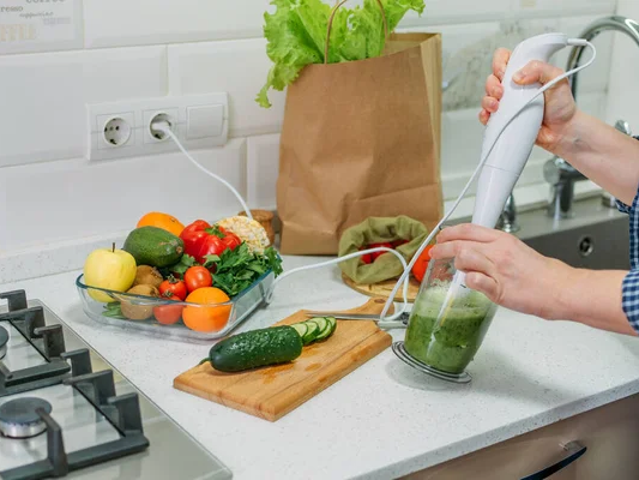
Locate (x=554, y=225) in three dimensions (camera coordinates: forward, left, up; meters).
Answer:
(1.83, -0.47, 0.03)

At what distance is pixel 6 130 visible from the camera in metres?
1.38

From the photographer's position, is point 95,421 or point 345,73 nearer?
point 95,421

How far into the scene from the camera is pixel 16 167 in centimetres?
140

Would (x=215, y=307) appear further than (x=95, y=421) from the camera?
Yes

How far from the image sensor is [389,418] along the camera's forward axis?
108 cm

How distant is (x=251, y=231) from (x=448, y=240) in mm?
396

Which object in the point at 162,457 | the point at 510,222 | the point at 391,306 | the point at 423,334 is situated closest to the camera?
the point at 162,457

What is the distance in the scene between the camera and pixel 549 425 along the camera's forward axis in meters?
1.15

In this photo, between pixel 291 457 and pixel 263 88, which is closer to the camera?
pixel 291 457

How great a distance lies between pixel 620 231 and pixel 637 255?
0.66m

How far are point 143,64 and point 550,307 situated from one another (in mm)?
788

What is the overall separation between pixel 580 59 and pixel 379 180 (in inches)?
23.9

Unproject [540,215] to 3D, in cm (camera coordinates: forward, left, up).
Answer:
(189, -45, 5)

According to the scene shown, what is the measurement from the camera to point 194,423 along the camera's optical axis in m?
1.06

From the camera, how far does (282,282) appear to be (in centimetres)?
149

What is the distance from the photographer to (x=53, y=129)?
141 cm

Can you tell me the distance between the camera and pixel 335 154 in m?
1.51

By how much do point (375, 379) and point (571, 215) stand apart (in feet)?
2.80

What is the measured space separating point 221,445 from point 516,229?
948mm

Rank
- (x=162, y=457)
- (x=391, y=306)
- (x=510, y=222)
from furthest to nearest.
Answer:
(x=510, y=222) → (x=391, y=306) → (x=162, y=457)

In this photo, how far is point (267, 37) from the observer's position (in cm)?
147

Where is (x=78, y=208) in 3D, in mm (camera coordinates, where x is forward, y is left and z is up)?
(1476, 383, 50)
